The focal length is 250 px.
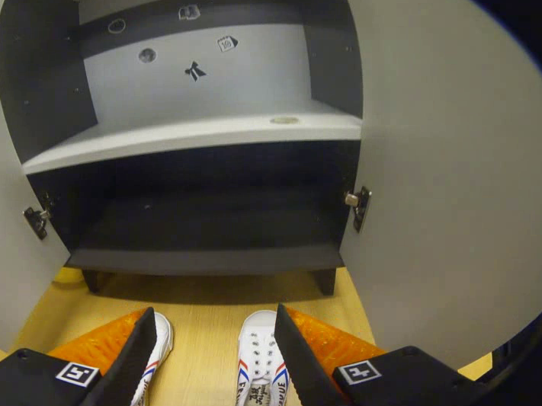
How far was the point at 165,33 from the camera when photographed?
0.354m

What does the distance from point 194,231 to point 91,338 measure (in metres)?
0.314

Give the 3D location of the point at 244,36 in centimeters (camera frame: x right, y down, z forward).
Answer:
(-2.8, -38.8, 38.7)

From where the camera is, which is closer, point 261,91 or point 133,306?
point 133,306

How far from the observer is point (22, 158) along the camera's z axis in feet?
0.688

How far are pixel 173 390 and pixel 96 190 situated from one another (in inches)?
17.78

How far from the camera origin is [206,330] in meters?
0.338

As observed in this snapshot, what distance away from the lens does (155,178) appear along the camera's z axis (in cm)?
51.2

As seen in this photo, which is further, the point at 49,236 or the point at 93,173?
the point at 93,173

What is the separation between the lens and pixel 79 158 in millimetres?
224

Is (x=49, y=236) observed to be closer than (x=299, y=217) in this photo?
Yes

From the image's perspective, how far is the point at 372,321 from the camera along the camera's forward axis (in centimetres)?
23.8

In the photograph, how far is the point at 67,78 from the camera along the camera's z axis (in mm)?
299

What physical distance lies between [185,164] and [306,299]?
1.326 ft

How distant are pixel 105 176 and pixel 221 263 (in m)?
0.357

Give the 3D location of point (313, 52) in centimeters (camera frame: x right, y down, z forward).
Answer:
(10.3, -32.6, 38.2)

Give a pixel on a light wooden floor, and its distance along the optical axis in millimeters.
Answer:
(199, 387), 244 millimeters

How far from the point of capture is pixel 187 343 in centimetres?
31.2
